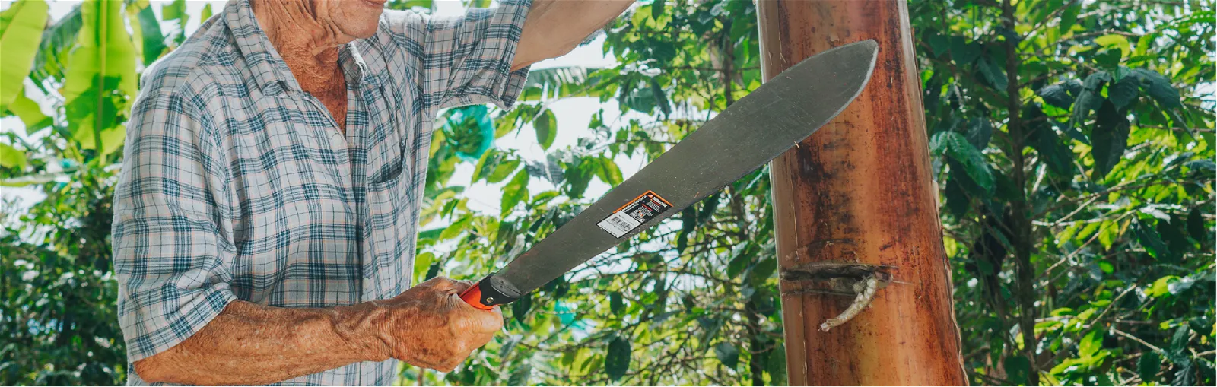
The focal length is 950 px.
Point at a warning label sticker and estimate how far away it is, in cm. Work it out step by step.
Pixel: (634, 213)
Opposite edges: (604, 229), (665, 200)
Size in pixels = √((665 − 604)² + (229 − 200)²) = 68 px
Real size ≈ 6.6 cm
Depth = focal length × real size ÷ size in pixels = 950 × 6.6 ÷ 68 = 92.2 cm
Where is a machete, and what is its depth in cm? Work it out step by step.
Pixel: (691, 168)
Opposite edges: (468, 303), (878, 52)
Size in pixels = √((878 − 468)² + (303 − 52)²) = 481 px
Real size ≈ 44.9 cm
Depth = focal length × real size ÷ size in pixels = 950 × 44.9 ÷ 481 = 88.7 cm
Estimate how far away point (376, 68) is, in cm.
122.2
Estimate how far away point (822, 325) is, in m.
0.899
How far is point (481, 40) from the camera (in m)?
1.254
